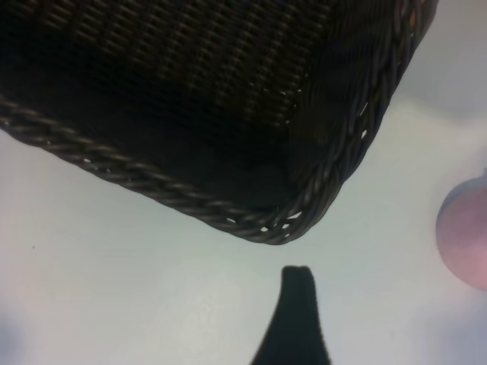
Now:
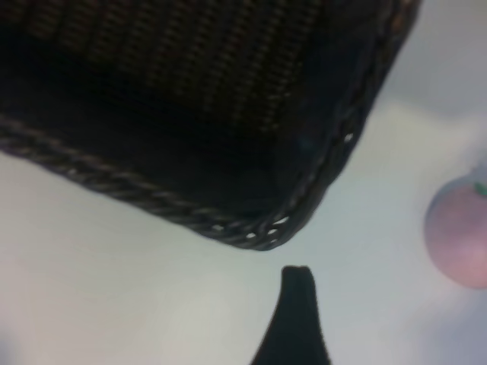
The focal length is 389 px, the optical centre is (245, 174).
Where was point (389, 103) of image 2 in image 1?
[404, 102]
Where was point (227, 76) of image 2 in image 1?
[239, 70]
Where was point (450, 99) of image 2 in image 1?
[465, 98]
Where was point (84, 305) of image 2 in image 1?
[89, 298]
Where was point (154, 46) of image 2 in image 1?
[167, 38]
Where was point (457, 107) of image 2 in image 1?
[473, 107]
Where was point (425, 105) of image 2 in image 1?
[440, 104]
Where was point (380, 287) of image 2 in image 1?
[390, 288]
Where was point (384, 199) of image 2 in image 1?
[396, 199]
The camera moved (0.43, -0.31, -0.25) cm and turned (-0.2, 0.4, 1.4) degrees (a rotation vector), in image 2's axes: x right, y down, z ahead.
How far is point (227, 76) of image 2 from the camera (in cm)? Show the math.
In image 1: (239, 70)
Lens distortion: small
With the camera's turn undone = (239, 70) rotated by (0.2, -0.4, -1.4) degrees = (234, 69)
Shift in x = 234 - 227 = 7 px, too small to triangulate
Estimated depth ~ 22.9 cm
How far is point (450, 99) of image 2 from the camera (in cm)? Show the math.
In image 1: (465, 98)
Lens distortion: small
With the camera's turn undone = (465, 98) rotated by (0.2, -0.4, -1.4) degrees = (460, 92)
Shift in x = 460 - 450 = 10 px
Pixels from centre = 460 - 245 = 215 px
Depth = (focal length * move right - pixels from centre * move ahead) / shift = (389 * 0.43 - 215 * (-0.25)) / 10 = (167.27 - (-53.75)) / 10 = 221.02 / 10 = 22.1 cm
